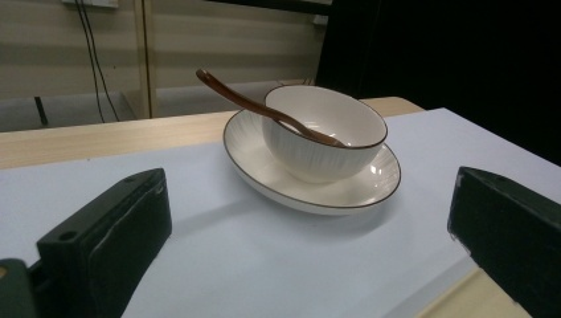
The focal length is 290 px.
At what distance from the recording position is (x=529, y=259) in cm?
6.5

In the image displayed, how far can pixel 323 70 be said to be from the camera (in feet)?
4.571

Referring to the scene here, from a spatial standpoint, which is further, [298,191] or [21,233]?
[298,191]

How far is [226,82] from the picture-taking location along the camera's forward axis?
159.2cm

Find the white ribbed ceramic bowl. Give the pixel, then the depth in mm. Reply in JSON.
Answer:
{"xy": [324, 130], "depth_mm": 306}

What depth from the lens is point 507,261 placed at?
0.070 m

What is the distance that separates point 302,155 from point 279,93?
0.279 ft

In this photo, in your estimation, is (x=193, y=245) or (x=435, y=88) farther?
(x=435, y=88)

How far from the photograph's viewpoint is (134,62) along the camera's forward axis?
1.252m

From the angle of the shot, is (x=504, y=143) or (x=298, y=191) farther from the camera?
(x=504, y=143)

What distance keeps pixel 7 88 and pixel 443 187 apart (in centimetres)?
141.6

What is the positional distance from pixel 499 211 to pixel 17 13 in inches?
54.16

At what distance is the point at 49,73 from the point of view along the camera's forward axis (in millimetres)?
1088

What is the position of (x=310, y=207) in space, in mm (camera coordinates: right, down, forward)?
(23, 37, 224)

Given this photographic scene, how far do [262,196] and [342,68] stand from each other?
51.05 inches

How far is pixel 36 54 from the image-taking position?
103.6cm

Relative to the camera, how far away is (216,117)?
40.8 centimetres

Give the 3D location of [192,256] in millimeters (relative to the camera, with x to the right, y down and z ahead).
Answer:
(-61, 67, 199)
